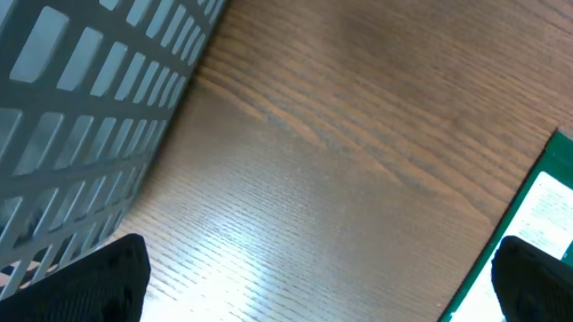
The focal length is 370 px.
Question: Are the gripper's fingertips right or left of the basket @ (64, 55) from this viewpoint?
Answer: right

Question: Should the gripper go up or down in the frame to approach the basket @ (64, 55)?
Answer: up

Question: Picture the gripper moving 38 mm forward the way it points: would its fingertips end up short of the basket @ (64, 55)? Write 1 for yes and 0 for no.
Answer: 1

